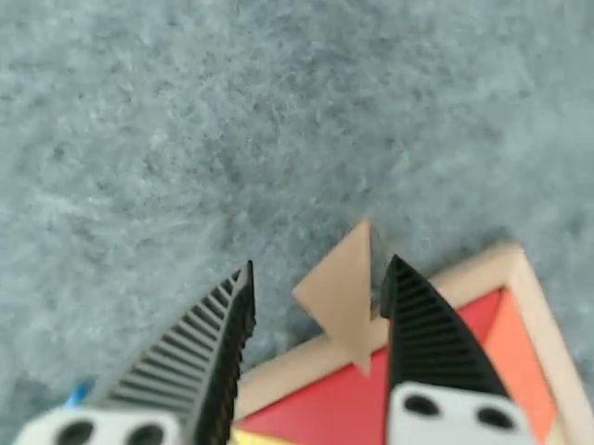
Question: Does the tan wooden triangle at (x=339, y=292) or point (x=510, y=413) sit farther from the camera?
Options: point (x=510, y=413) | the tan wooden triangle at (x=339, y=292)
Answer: the tan wooden triangle at (x=339, y=292)

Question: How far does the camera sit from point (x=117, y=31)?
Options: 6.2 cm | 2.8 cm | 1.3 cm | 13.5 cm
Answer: 13.5 cm

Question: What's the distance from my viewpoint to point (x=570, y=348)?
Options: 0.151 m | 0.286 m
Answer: 0.151 m

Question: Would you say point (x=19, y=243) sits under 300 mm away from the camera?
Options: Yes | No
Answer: Yes

